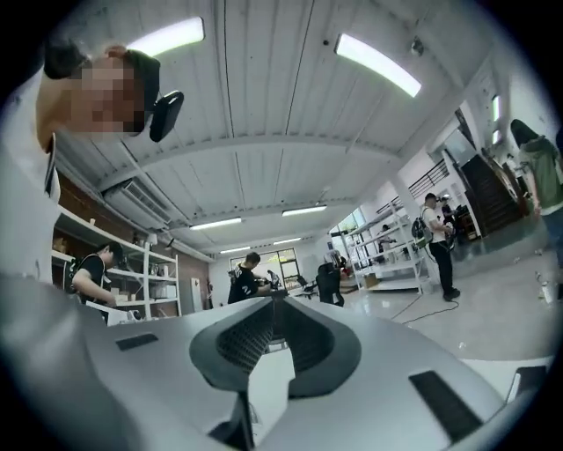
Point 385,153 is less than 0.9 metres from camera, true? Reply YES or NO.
NO.
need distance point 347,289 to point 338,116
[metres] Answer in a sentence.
The vector from point 347,289 to point 338,116 has a length of 4.61 metres.
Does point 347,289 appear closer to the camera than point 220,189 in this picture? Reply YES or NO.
NO.
